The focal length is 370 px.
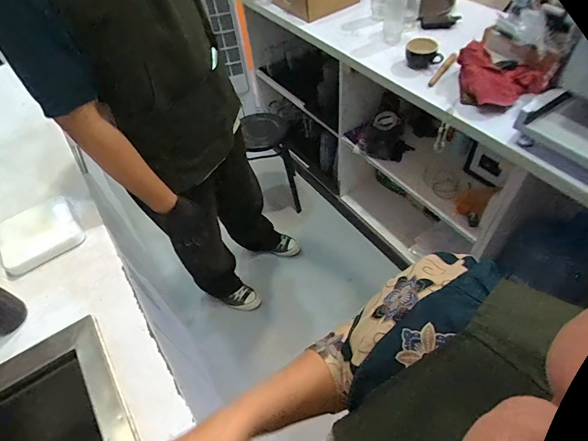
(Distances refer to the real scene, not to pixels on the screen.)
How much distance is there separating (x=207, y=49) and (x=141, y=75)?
0.183 m

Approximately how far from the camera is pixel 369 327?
282 mm

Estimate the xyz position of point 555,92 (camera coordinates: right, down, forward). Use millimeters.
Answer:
(589, -289, 838)

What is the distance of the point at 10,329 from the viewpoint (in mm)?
700

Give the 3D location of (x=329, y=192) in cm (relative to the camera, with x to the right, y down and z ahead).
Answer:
(18.3, -14.2, 192.1)

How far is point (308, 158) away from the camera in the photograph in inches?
77.67

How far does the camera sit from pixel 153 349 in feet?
2.170

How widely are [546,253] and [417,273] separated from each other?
854 millimetres

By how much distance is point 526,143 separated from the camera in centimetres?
88.7

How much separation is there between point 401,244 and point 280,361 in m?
0.725

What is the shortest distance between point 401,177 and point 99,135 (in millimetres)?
1123

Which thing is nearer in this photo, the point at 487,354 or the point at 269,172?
the point at 487,354

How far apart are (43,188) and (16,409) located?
0.533 meters

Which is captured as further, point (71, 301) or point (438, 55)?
point (438, 55)

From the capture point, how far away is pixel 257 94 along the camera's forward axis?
2239mm

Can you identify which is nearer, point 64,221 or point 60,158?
point 64,221

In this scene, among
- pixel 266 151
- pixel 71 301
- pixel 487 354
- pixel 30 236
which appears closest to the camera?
pixel 487 354

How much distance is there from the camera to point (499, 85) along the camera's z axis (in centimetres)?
98.4

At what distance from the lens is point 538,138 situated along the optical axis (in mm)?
857

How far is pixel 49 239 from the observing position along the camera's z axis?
31.74 inches

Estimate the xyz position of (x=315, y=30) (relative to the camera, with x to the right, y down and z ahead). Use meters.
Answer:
(0.074, -0.648, 1.273)

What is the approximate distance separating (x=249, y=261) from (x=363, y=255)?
0.544m

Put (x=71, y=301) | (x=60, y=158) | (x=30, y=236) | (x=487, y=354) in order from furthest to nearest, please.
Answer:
(x=60, y=158) → (x=30, y=236) → (x=71, y=301) → (x=487, y=354)
